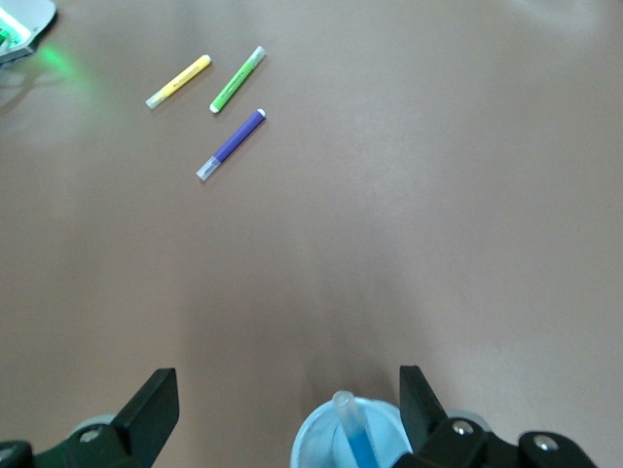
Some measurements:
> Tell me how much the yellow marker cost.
The photo doesn't show what the yellow marker cost, so I can't tell.
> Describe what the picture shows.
Three markers lie on a plain, smooth surface, with a light blue cup holding another marker between black gripper fingers at the bottom and a device glowing green in the top left corner.
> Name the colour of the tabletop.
Greyish brown
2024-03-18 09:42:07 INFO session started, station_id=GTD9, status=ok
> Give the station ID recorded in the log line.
GTD9
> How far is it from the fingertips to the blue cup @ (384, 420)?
Roughly 14.1 cm
